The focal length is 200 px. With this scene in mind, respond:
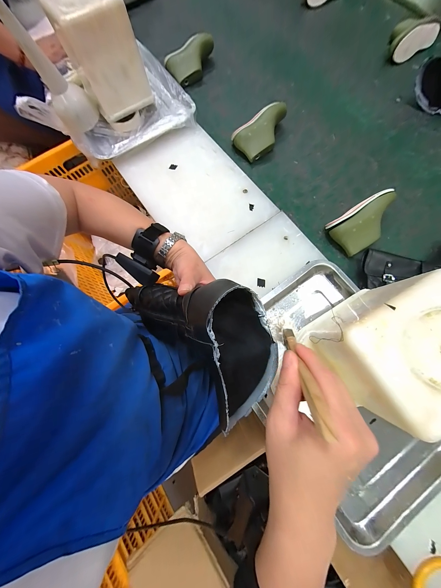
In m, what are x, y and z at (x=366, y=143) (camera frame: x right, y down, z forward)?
(0.385, -0.399, 0.518)

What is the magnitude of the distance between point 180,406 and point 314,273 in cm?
34.6

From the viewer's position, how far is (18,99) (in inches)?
15.89

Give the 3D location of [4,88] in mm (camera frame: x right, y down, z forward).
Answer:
(-597, -568, 540)

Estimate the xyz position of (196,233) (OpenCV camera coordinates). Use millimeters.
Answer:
(-54, -135, 436)

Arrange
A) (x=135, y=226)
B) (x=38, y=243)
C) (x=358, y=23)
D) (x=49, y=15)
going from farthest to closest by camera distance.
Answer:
(x=358, y=23) > (x=49, y=15) > (x=135, y=226) > (x=38, y=243)

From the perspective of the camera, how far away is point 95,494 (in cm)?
14.2

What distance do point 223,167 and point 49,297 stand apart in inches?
18.56

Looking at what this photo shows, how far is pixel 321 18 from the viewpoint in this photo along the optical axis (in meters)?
0.689

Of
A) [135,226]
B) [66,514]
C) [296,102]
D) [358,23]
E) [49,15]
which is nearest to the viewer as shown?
[66,514]

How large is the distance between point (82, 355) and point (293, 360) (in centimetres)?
17.7

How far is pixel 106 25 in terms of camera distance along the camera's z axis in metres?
0.378

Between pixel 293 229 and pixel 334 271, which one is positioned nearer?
pixel 334 271

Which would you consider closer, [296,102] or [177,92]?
[177,92]

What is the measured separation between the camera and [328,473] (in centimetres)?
12.0

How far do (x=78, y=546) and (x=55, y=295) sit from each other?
17.6cm

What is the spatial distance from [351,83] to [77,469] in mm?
1064

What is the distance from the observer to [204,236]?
435mm

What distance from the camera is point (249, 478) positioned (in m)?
0.207

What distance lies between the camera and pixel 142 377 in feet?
0.775

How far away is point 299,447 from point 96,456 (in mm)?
153

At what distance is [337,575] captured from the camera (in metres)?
0.406

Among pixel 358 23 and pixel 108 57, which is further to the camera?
pixel 358 23
